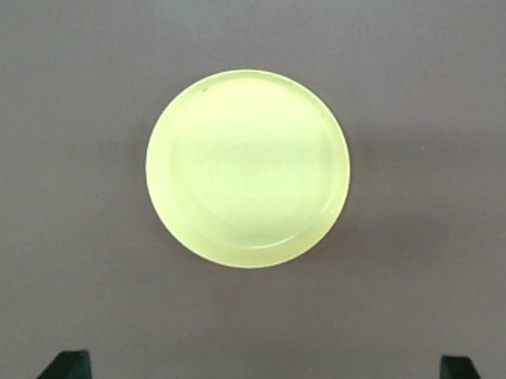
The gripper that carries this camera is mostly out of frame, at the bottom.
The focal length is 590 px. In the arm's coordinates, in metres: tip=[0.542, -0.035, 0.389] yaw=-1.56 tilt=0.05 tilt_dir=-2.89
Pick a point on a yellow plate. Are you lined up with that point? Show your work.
Yellow plate: pixel (246, 153)
Spot straight below the gripper: (288, 145)
Gap right in the image ≈ -0.039 m
Gap up in the image ≈ -0.007 m
Image right, in the arm's axes = (cos(yaw), sin(yaw)) = (cos(-1.56), sin(-1.56)) = (0.011, -1.000)
Image up, in the arm's axes = (-sin(yaw), cos(yaw)) = (1.000, 0.011)
Move = gap right × image right + gap up × image up = -0.039 × (0.011, -1.000) + (-0.007) × (1.000, 0.011) = (-0.007, 0.039) m
New position = tip + move = (0.542, -0.035) + (-0.007, 0.039) = (0.535, 0.004) m
Length of the move = √((-0.007)² + 0.039²) = 0.040 m
Lined up (within 0.02 m)? 0.040 ≥ 0.02, so no
